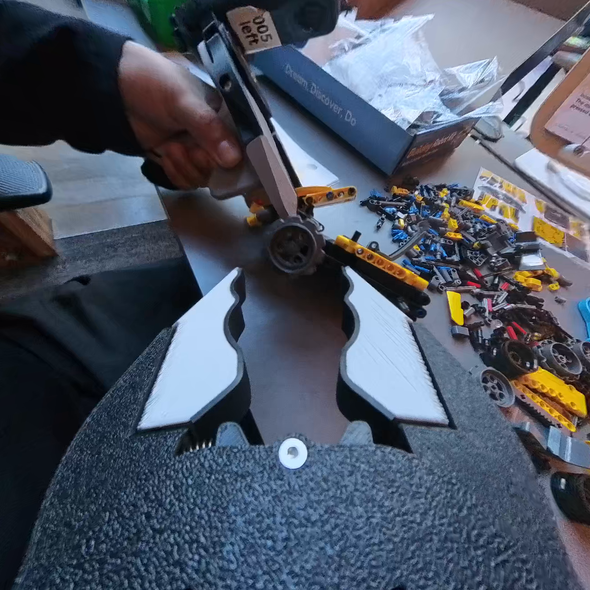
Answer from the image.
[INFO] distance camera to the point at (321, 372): 19.2 cm
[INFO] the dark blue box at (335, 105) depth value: 34.7 cm
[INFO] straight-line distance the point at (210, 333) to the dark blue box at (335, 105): 39.0 cm
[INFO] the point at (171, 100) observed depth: 17.3 cm
